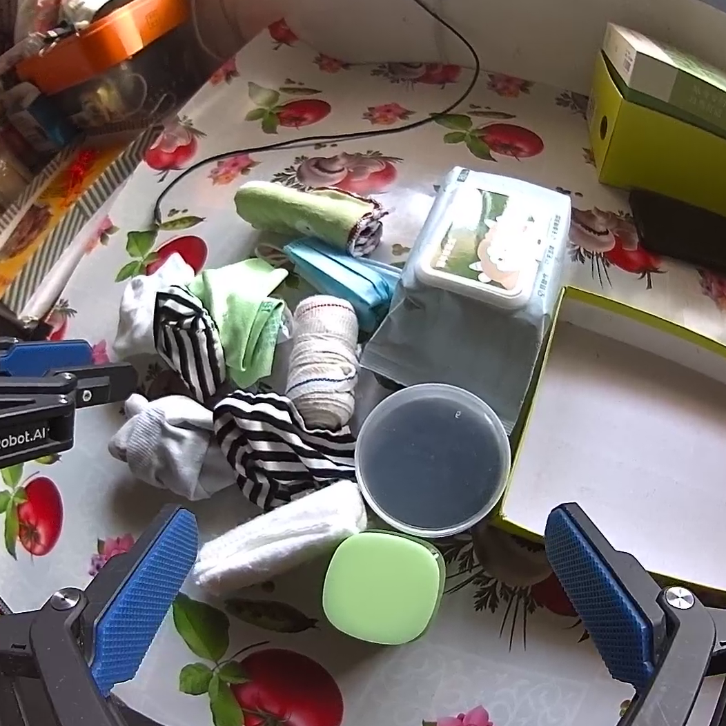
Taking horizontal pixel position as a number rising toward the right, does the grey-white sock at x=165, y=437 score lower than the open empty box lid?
Yes
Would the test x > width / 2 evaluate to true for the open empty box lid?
Yes
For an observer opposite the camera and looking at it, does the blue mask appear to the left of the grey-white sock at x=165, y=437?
Yes
